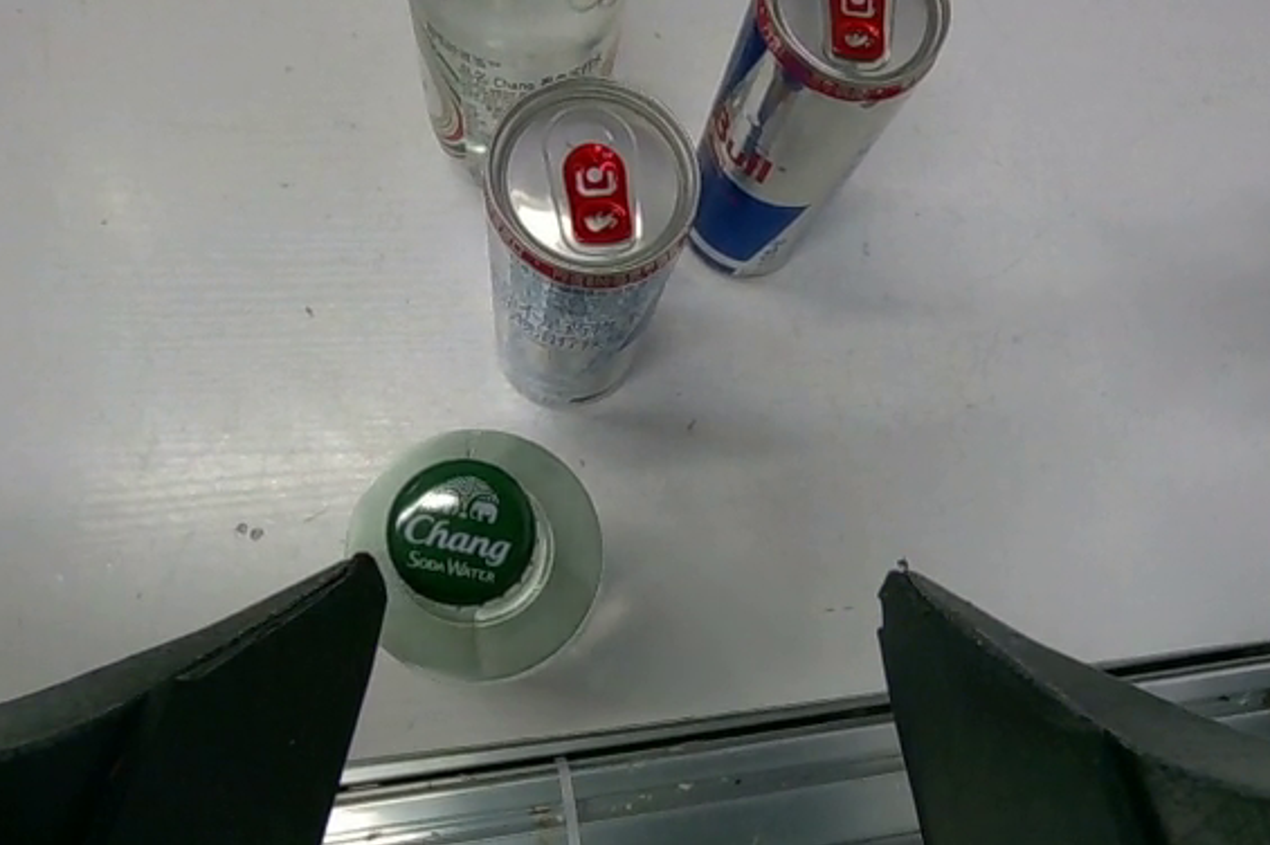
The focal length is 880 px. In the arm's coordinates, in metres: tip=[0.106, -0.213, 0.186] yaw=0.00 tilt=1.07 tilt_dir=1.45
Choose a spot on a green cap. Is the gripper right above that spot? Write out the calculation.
Green cap: pixel (464, 520)
Where the gripper would land: (584, 600)
Offset right in the picture ~ -0.028 m
Offset up in the picture ~ 0.012 m
Picture right, in the arm's axes = (cos(yaw), sin(yaw)) = (cos(0.00), sin(0.00)) = (1.000, 0.000)
Picture up, in the arm's axes = (-sin(yaw), cos(yaw)) = (0.000, 1.000)
Move = offset right * picture right + offset up * picture up = -0.028 * (1.000, 0.000) + 0.012 * (0.000, 1.000) = (-0.028, 0.012) m
Target = tip + move = (0.106, -0.213) + (-0.028, 0.012) = (0.078, -0.201) m
Distance to move = sqrt((-0.028)**2 + 0.012**2) = 0.030 m
Lined up (within 0.02 m)? 0.030 >= 0.02, so no
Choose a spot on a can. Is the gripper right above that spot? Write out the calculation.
Can: pixel (848, 16)
Where the gripper would land: (584, 600)
Offset right in the picture ~ 0.063 m
Offset up in the picture ~ 0.152 m
Picture right, in the arm's axes = (cos(yaw), sin(yaw)) = (cos(0.00), sin(0.00)) = (1.000, 0.000)
Picture up, in the arm's axes = (-sin(yaw), cos(yaw)) = (0.000, 1.000)
Move = offset right * picture right + offset up * picture up = 0.063 * (1.000, 0.000) + 0.152 * (0.000, 1.000) = (0.063, 0.152) m
Target = tip + move = (0.106, -0.213) + (0.063, 0.152) = (0.169, -0.061) m
Distance to move = sqrt(0.063**2 + 0.152**2) = 0.165 m
Lined up (within 0.02 m)? 0.165 >= 0.02, so no
